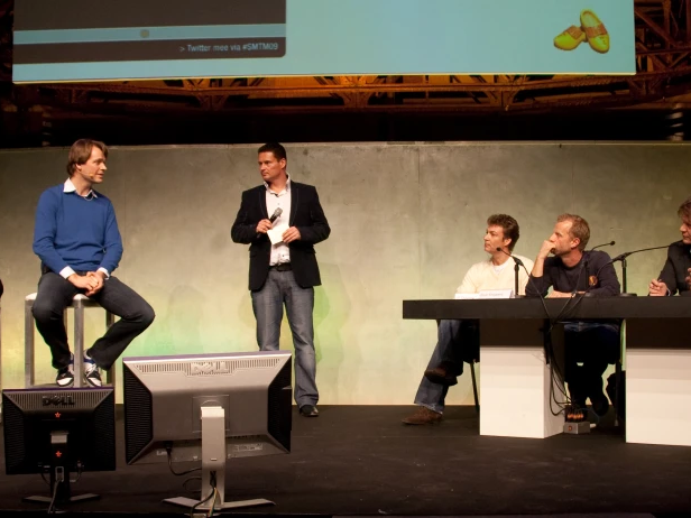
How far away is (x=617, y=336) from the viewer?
15.0 ft

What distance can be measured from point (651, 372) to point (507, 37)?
2264 mm

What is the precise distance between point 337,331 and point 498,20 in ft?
7.24

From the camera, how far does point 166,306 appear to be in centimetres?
608

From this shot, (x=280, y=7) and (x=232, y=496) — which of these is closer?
(x=232, y=496)

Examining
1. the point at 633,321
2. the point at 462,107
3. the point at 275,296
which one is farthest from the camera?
the point at 462,107

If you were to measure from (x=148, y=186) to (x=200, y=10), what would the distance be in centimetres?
127

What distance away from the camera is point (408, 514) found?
2744 millimetres

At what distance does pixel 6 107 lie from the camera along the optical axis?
795 cm

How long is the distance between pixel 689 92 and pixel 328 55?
349cm

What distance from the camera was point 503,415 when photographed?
169 inches

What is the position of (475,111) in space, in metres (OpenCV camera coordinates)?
(1.04, -1.18, 7.32)

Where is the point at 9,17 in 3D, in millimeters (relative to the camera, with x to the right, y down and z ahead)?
(-2610, -1880, 7242)

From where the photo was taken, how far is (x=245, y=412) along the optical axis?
2.74 m

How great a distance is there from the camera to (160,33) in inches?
217

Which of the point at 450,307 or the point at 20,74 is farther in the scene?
the point at 20,74

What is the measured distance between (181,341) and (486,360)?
8.04 feet

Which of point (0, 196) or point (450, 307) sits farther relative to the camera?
point (0, 196)

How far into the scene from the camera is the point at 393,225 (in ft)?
19.7

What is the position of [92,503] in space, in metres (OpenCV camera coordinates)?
(-0.79, 0.76, 2.89)

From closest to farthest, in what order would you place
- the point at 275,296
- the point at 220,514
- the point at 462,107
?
the point at 220,514 < the point at 275,296 < the point at 462,107

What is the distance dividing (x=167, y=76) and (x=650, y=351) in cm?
316

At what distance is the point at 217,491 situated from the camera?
2.75 meters
